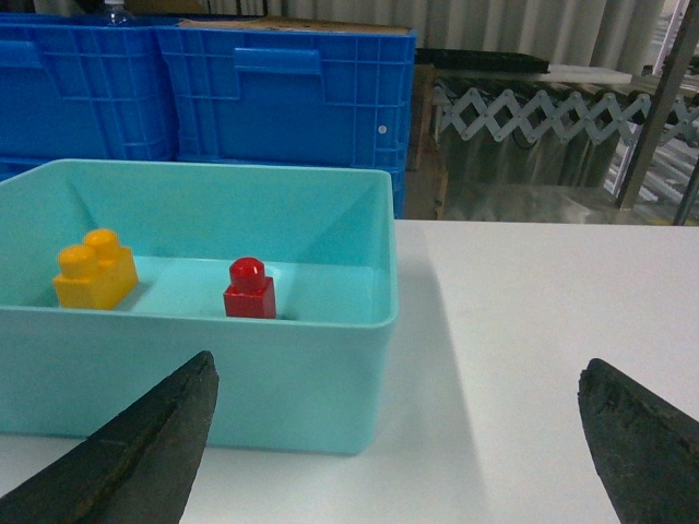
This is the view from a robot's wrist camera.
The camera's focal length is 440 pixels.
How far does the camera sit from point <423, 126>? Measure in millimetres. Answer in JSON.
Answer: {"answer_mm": 969}
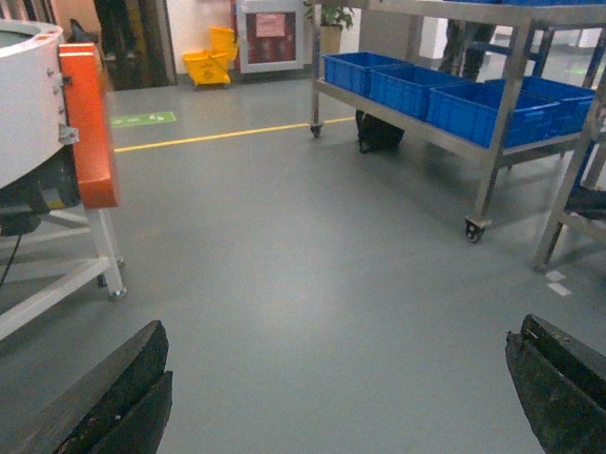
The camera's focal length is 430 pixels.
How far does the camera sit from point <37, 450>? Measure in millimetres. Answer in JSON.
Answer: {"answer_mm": 63}
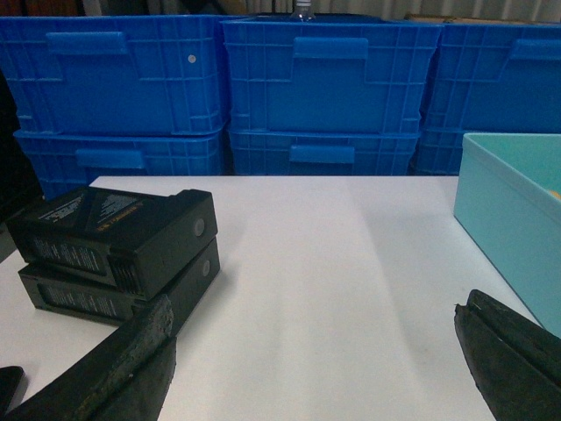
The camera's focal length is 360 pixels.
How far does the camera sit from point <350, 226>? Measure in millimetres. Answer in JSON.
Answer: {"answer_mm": 427}
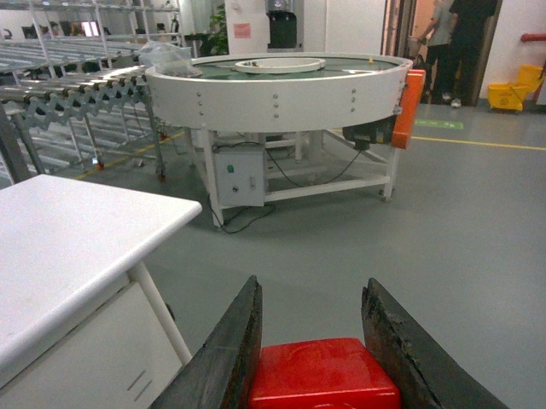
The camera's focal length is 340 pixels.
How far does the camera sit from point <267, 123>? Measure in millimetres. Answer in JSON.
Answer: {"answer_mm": 1641}
